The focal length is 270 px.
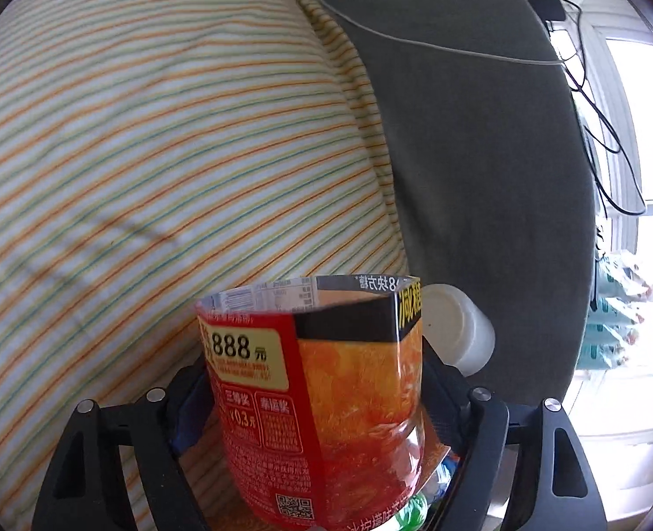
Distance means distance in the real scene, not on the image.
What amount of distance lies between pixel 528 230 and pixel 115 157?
299 mm

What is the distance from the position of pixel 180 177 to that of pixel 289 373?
0.09 m

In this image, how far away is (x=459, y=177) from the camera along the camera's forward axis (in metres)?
0.21

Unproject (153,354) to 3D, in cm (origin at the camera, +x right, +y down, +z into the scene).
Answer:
(-7.1, 3.7, 9.1)

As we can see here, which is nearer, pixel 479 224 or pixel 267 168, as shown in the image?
pixel 267 168

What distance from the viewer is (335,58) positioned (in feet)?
0.60

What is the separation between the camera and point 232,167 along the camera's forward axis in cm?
12.1

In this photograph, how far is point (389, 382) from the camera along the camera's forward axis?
6.6 cm

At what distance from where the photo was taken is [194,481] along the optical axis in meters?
0.09

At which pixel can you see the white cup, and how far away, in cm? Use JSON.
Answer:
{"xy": [456, 327], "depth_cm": 17.4}

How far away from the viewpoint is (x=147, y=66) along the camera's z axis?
82 millimetres

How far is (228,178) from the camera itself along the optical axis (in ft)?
0.39

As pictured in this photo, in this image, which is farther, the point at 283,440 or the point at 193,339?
the point at 193,339

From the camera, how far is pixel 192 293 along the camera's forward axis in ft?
0.35

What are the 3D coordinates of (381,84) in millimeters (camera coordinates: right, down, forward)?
(51, -163, 203)

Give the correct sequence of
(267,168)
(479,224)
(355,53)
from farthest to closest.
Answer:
(479,224) → (355,53) → (267,168)

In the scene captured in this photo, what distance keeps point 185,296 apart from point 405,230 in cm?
21.0

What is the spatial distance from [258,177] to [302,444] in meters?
0.12
